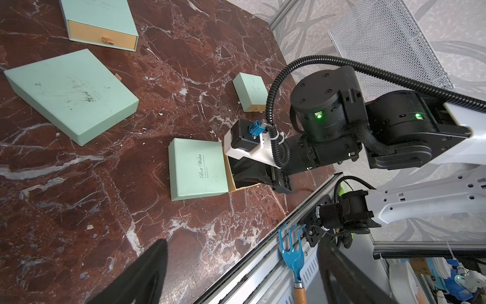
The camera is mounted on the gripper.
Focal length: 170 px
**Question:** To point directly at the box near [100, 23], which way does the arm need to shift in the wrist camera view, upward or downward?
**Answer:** up

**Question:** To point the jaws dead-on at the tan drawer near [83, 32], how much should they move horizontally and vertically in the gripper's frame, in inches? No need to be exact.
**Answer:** 10 to the left, then 5 up

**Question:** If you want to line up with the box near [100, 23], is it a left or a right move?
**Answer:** left

